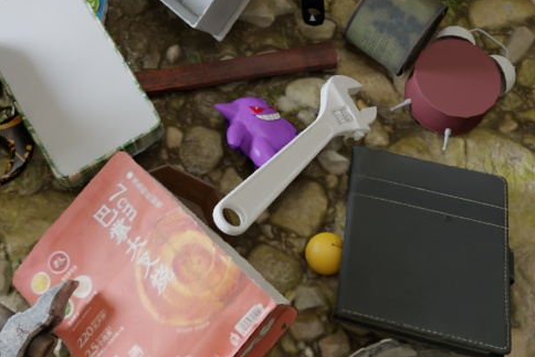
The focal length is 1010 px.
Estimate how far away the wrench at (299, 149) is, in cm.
96.1
